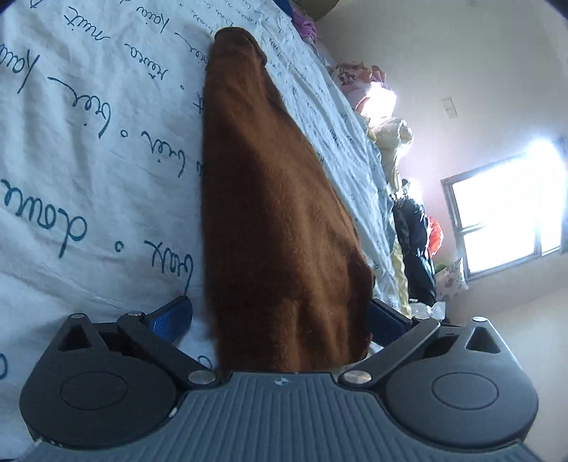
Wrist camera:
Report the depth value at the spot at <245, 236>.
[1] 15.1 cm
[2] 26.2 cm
[1]
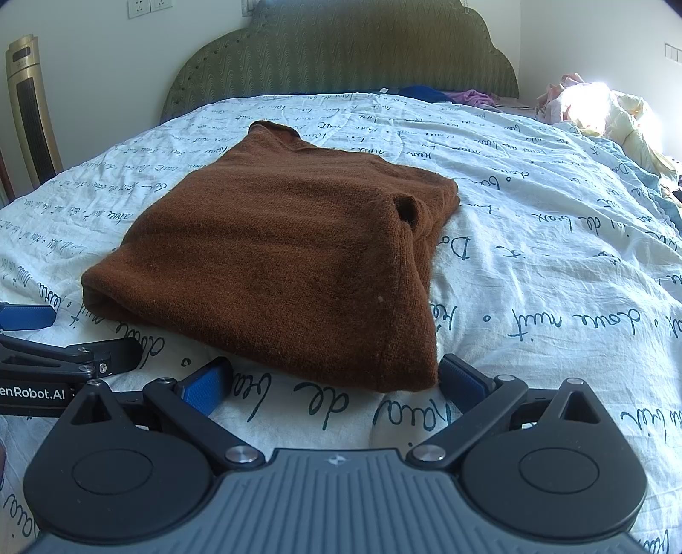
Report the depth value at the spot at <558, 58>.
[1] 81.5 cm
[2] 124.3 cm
[2]
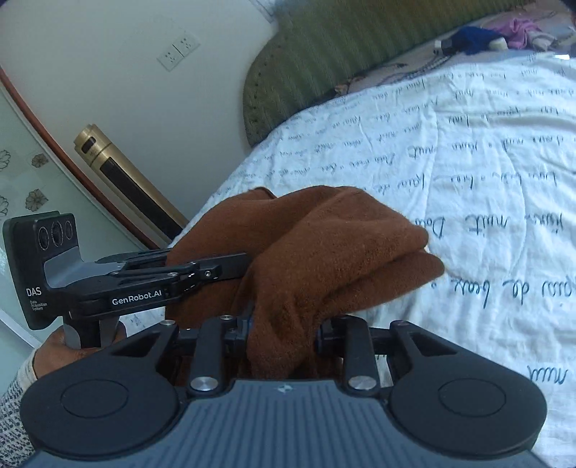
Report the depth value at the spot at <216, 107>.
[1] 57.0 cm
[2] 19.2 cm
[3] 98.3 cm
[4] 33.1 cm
[3]
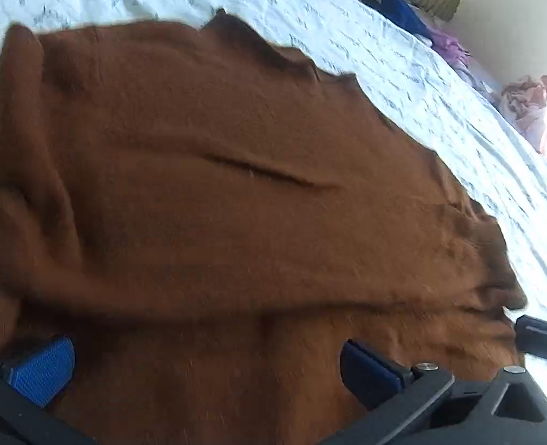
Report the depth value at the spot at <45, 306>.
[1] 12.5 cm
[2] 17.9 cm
[1]
